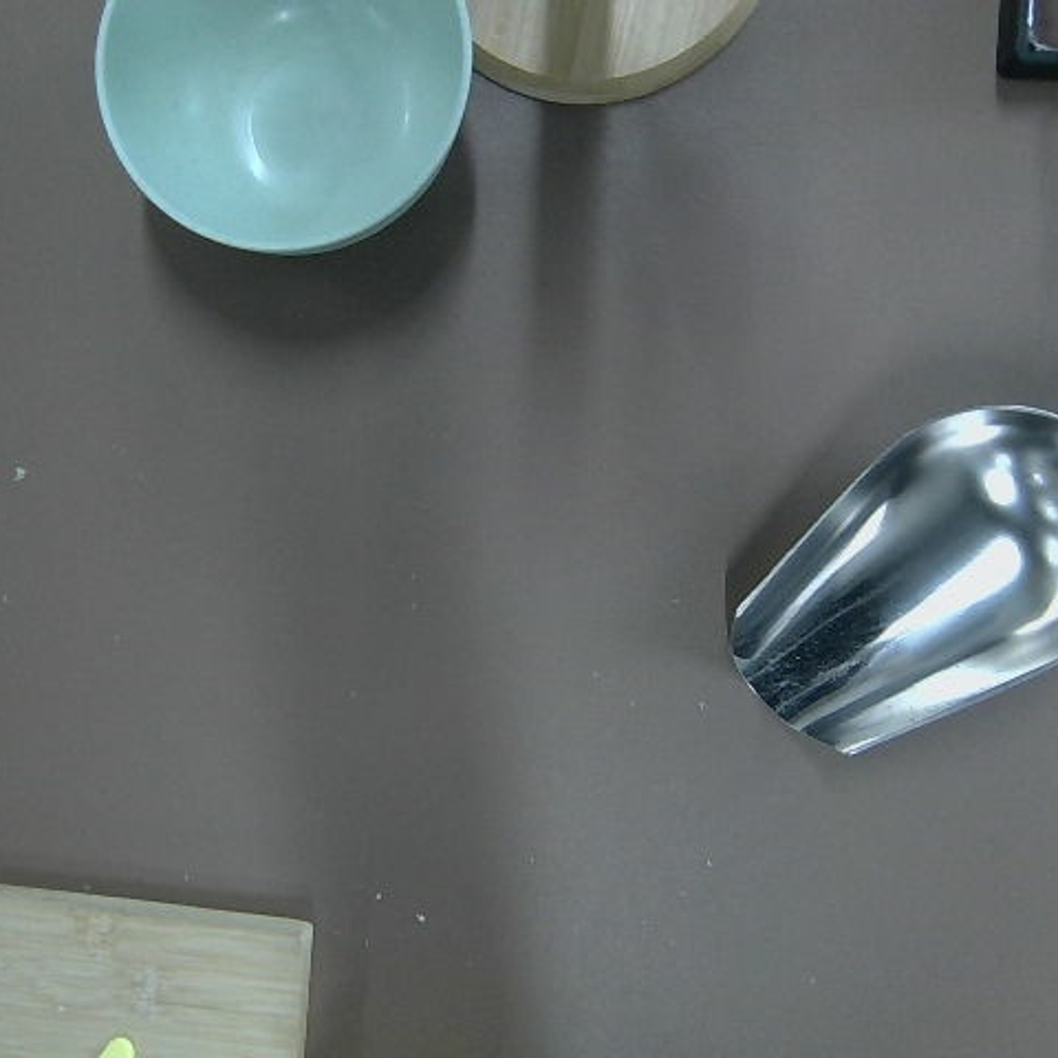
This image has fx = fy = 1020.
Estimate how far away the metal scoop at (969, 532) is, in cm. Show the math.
Physical span ~ 9.5 cm
Opposite edges: (921, 429), (1035, 672)
Span in the image = sqrt((1035 - 921)**2 + (672 - 429)**2) = 268 px
Distance = focal length * physical span / span in the image = 1020 * 9.5 / 268 = 36.2 cm
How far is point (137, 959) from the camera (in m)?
0.403
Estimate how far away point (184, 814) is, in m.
0.415
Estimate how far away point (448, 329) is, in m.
0.404
